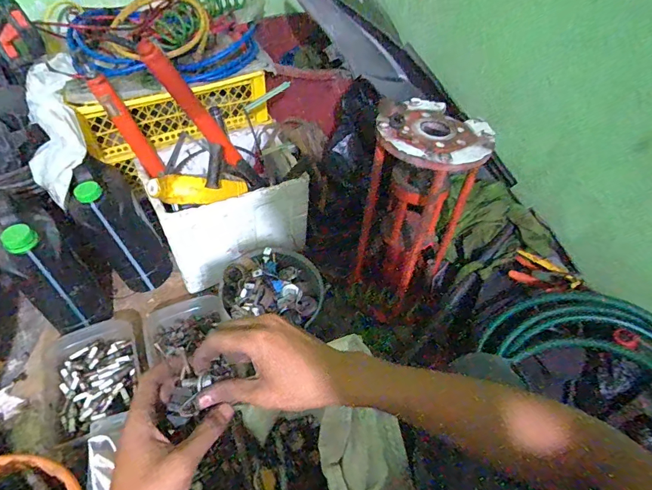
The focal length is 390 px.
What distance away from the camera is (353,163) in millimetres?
909

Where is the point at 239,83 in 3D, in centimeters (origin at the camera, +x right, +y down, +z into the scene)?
(-20.2, -37.7, 92.0)

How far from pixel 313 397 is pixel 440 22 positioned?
969mm

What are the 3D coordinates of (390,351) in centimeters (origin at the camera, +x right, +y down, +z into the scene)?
(15.4, 25.4, 94.0)

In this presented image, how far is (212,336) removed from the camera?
33.4 centimetres

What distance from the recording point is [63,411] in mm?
739

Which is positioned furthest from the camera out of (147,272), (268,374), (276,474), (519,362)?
(147,272)

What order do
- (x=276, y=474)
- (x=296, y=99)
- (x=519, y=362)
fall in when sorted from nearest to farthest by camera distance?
(x=276, y=474) < (x=519, y=362) < (x=296, y=99)

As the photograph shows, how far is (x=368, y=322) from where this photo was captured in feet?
3.13

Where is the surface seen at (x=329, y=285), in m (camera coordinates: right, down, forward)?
(0.008, 0.097, 0.945)

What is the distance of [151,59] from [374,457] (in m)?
0.74

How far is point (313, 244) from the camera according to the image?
0.98m

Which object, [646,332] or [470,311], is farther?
[470,311]

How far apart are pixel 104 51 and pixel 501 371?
1100mm

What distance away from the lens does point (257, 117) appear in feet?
3.26

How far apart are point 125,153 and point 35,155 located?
16.9 cm

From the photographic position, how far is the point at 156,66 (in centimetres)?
67.5

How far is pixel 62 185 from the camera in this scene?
766 millimetres

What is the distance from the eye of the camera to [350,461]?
62.5 centimetres

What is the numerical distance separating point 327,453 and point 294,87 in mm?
839

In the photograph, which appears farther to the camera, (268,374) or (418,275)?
(418,275)

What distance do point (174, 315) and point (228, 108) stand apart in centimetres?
50.2

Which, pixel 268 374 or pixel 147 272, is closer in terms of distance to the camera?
pixel 268 374
